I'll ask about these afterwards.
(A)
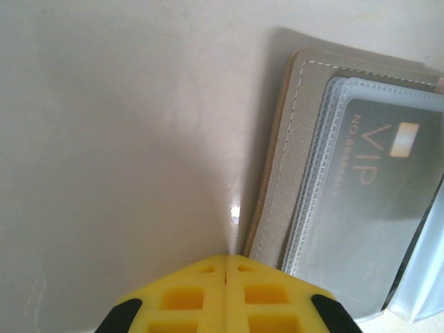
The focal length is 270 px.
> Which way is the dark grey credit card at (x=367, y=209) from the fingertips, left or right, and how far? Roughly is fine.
right: 48 millimeters
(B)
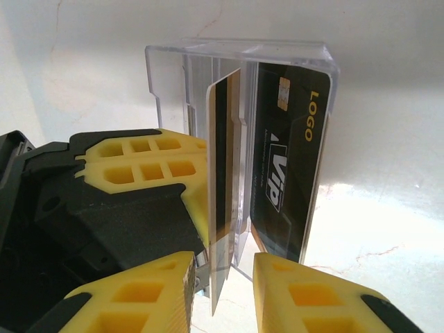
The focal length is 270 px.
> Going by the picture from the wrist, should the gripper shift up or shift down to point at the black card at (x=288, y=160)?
up
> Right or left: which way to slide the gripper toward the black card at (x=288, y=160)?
right
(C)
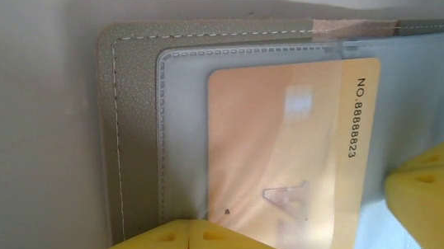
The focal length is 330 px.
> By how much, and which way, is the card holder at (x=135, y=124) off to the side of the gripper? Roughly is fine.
left: 13 millimeters
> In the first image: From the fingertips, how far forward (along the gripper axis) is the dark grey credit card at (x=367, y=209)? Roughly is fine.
8 millimeters
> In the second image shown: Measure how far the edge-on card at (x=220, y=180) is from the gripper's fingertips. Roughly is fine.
31 millimeters
